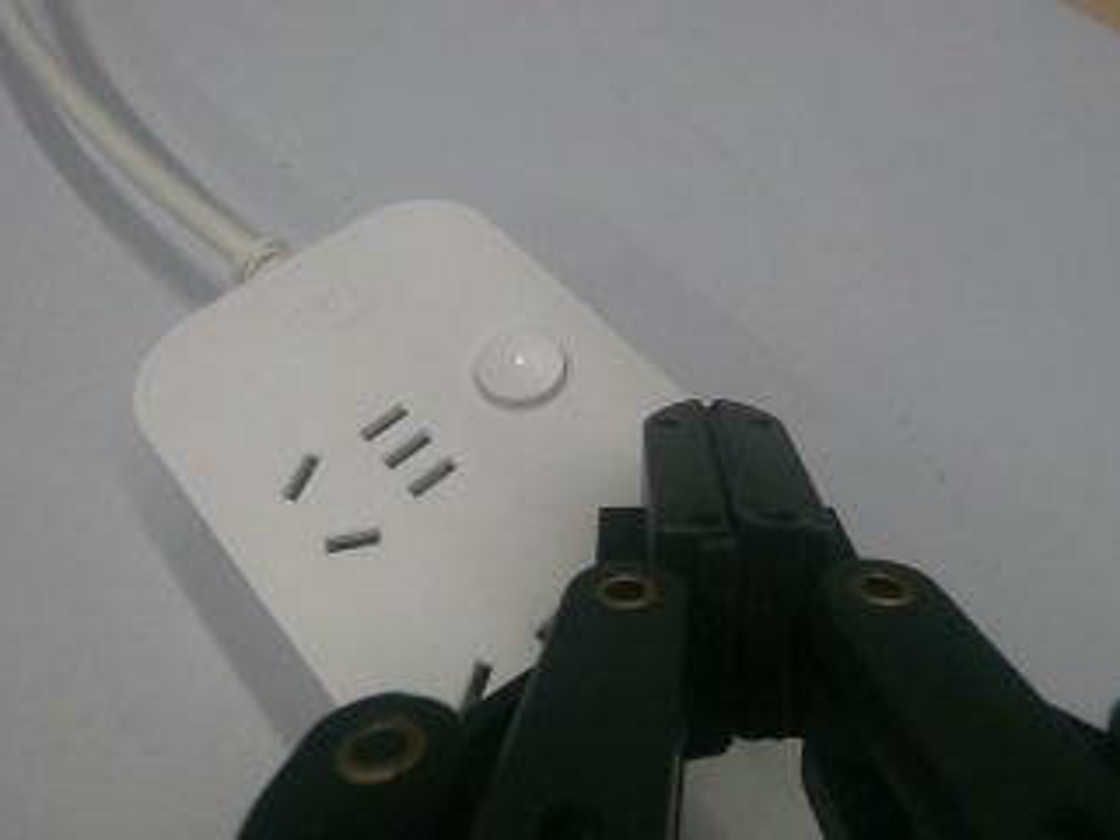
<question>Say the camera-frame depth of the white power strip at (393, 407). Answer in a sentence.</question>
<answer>The scene depth at the white power strip at (393, 407) is 11.9 centimeters.</answer>
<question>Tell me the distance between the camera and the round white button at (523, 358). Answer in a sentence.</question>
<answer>From the lens, the round white button at (523, 358) is about 12.2 centimeters away.</answer>
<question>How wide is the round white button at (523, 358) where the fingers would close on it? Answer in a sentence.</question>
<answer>From the image, the width of the round white button at (523, 358) is estimated at 1.4 centimeters.</answer>
